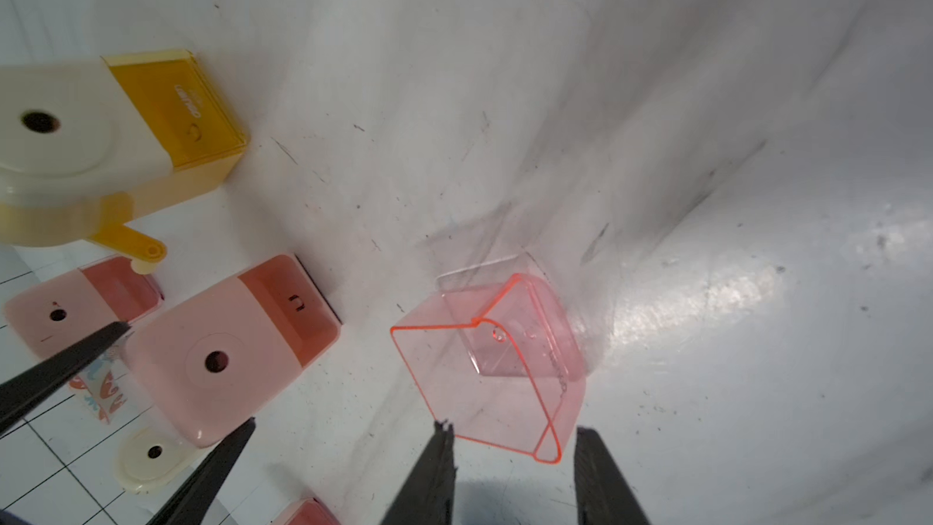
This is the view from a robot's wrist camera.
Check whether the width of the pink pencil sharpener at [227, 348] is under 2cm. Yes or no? No
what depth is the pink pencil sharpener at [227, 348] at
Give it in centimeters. 17.0cm
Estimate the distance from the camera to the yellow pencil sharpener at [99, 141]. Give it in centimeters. 14.4cm
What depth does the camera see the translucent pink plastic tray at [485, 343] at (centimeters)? 17.2cm
